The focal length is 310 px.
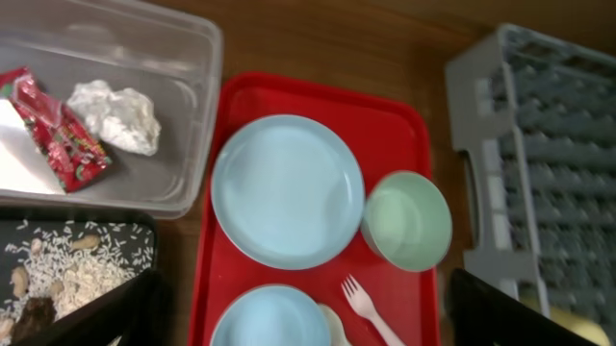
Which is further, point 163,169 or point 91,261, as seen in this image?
point 163,169

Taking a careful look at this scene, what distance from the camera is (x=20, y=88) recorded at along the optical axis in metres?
0.306

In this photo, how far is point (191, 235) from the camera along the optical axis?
0.342m

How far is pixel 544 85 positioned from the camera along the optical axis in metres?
0.508

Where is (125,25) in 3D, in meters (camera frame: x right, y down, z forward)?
(-0.177, -0.144, 0.299)

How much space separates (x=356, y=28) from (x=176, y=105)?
296mm

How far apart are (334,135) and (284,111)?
0.240ft

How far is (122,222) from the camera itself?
0.320m

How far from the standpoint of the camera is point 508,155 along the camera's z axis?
1.345 ft

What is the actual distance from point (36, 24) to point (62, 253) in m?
0.227

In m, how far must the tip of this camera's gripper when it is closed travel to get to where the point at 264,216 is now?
0.279

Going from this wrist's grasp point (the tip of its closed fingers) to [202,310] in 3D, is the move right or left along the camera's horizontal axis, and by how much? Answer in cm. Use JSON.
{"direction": "left", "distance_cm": 11.0}

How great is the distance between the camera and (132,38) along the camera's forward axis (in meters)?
0.321

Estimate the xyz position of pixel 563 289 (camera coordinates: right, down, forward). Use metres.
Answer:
(0.382, 0.174, 0.463)

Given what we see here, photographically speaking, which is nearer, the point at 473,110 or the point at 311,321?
the point at 311,321

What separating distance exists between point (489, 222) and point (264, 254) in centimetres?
30.4

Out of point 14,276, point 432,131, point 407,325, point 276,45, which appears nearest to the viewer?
point 14,276

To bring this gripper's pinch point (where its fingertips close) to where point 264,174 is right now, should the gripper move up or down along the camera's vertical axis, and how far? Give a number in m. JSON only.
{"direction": "up", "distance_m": 0.033}

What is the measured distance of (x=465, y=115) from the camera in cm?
47.4

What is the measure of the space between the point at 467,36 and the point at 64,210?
639 mm

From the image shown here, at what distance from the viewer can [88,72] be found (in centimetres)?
34.3

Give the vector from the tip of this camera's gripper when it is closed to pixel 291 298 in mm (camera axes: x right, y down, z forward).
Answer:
(-18, 99, 236)

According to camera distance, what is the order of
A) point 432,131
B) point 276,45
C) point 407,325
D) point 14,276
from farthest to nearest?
point 432,131, point 276,45, point 407,325, point 14,276

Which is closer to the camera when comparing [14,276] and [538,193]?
[14,276]

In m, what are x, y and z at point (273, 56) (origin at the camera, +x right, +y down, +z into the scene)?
(-0.048, -0.161, 0.427)

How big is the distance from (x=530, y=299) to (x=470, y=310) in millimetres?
380

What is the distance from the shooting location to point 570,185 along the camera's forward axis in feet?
1.632
